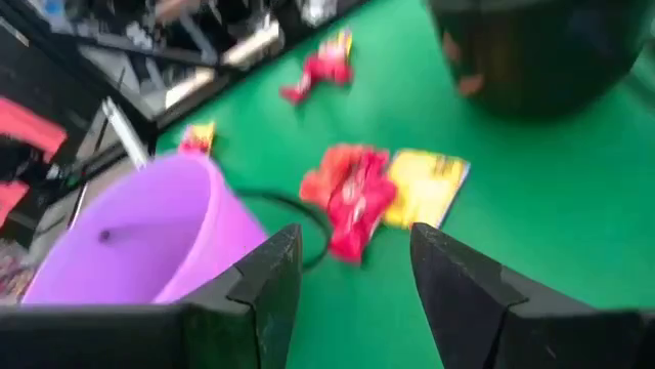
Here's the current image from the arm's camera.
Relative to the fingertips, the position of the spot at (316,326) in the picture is lower.
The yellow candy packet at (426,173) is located 22.6 cm from the end effector's fingertips.
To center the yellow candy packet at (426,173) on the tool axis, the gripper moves 8.4 cm right and 4.8 cm down.
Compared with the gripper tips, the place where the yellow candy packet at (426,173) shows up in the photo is higher.
